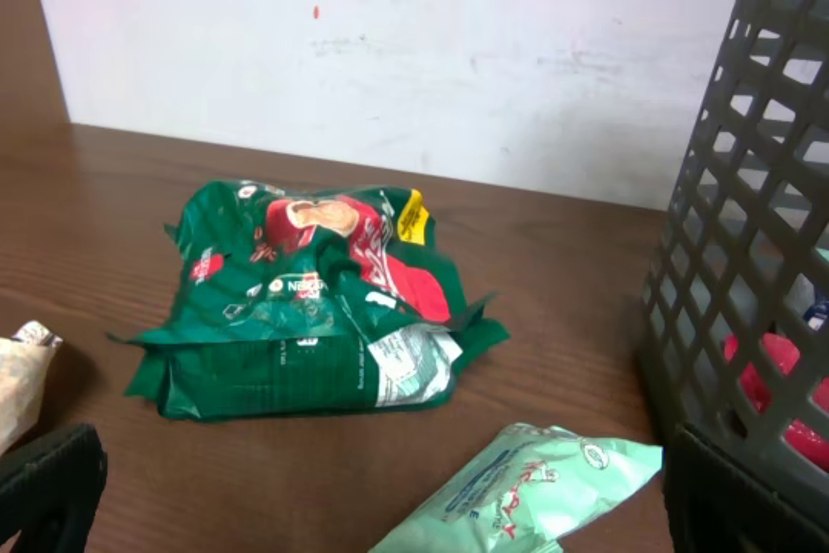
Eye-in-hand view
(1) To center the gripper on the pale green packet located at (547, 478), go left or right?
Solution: right
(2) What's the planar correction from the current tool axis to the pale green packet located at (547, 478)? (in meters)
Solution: right by 0.088 meters, then down by 0.101 meters
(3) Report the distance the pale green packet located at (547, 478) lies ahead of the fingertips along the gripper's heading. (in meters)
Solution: approx. 0.084 meters
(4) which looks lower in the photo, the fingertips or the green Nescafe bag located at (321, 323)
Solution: the fingertips
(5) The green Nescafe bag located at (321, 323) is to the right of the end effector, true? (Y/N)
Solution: N
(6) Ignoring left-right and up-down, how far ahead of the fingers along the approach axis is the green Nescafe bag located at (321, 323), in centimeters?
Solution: approx. 16.5 centimeters
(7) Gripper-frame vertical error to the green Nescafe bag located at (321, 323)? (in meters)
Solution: down by 0.071 meters
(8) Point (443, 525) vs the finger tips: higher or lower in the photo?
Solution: lower
